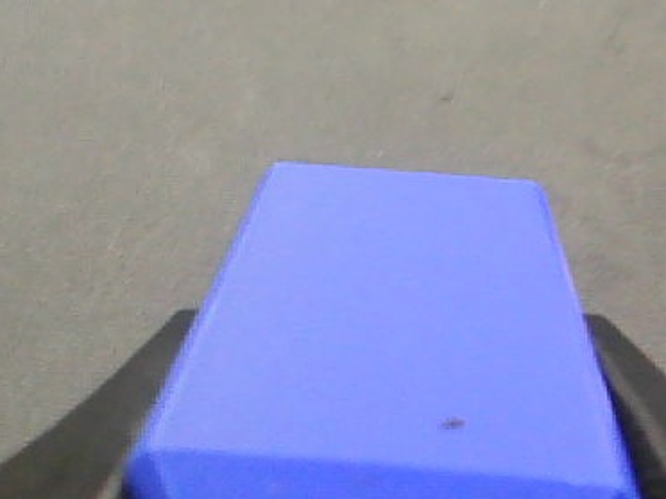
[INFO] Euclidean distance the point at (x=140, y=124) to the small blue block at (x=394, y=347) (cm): 39.2
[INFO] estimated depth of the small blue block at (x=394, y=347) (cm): 10.1
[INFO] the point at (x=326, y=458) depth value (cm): 8.5
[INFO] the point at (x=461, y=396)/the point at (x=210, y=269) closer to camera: point at (x=461, y=396)
